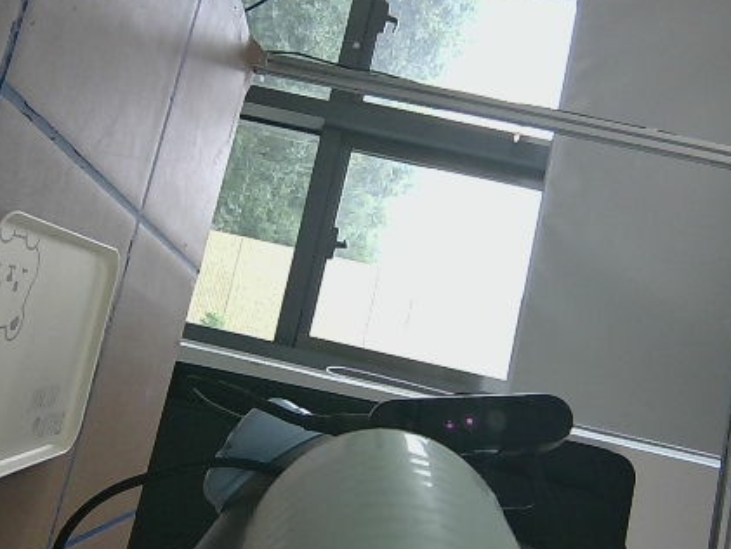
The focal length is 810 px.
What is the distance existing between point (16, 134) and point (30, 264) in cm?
12.2

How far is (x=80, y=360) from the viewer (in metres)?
0.85

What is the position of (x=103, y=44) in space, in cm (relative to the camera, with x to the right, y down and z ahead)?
(-24.0, -21.1, 73.0)

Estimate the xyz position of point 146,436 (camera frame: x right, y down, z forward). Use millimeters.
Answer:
(-338, 251, 1235)

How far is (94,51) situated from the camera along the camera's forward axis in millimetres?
716

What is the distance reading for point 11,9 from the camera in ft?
1.82

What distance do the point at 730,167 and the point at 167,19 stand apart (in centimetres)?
100.4

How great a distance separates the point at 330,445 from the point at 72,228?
600 mm

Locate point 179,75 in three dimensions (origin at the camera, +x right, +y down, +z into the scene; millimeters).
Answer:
(-230, -246, 989)

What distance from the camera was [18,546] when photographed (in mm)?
787

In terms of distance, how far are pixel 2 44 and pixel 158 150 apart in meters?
0.42

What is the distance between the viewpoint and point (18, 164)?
613 millimetres

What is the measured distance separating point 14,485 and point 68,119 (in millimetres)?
347

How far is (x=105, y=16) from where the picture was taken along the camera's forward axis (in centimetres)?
72.1

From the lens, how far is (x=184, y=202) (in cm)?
115.2

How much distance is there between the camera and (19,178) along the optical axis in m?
0.62

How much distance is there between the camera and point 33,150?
0.64 m

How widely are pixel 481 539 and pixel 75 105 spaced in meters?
0.62
